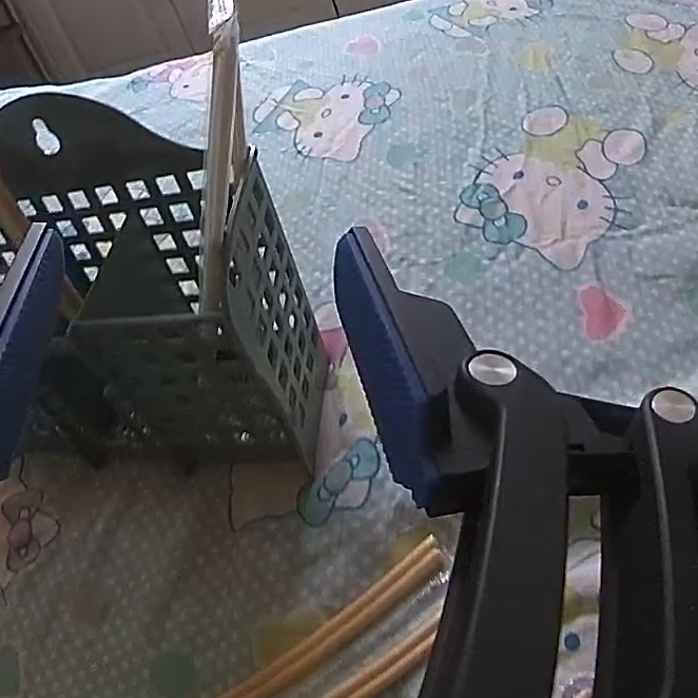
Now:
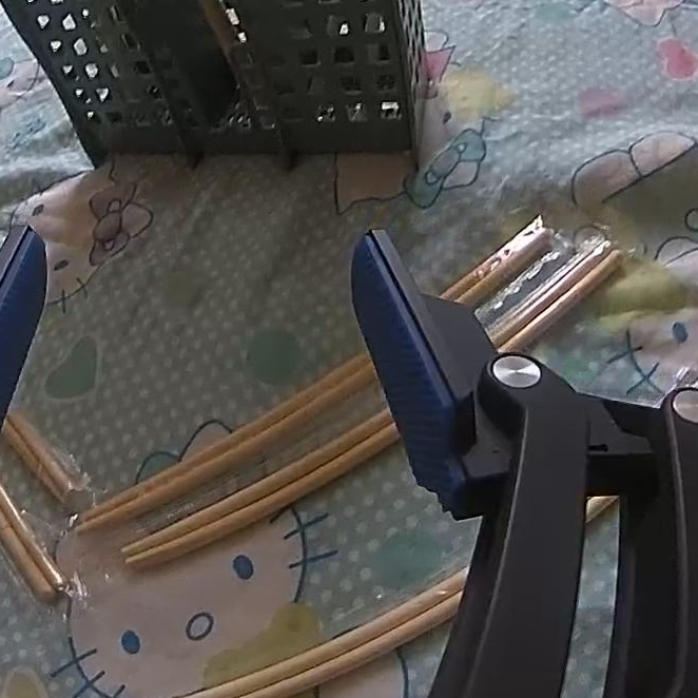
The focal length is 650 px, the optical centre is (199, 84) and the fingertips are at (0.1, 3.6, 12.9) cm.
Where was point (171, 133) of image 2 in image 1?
[69, 443]
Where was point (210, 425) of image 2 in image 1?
out of view
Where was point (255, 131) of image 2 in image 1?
[148, 447]
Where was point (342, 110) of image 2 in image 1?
[227, 433]
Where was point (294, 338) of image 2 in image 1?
[191, 660]
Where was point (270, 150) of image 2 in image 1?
[168, 458]
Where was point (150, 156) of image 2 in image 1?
[56, 455]
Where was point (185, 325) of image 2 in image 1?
[94, 640]
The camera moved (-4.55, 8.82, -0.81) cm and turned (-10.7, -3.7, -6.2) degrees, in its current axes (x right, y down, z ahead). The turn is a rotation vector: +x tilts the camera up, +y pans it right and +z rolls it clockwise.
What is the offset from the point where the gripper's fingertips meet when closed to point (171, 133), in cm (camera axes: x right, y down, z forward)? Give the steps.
In image 1: (69, 443)
Lens distortion: too large to triangulate
Depth ~ 31.3 cm
Right of the camera = (x - centre x) * depth / focal length = (171 - 199) * 31.3 / 650 = -1.3 cm
Down from the camera = (y - centre y) * depth / focal length = (133 - 84) * 31.3 / 650 = 2.4 cm
Offset = (right, down, depth) - fingertips = (-1.3, 2.4, 31.3) - (0.1, 3.6, 12.9) = (-1.4, -1.2, 18.4) cm
Is that point where the fingertips would close? no
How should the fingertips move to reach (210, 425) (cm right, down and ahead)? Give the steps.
In image 1: out of view, so can't triangulate
Depth ~ 19.6 cm
Right of the camera ~ 0.4 cm
Down from the camera ~ 11.4 cm
Offset = (right, down, depth) - fingertips = (0.4, 11.4, 19.6) - (0.1, 3.6, 12.9) = (0.3, 7.8, 6.7) cm
Is that point where the fingertips would close? no
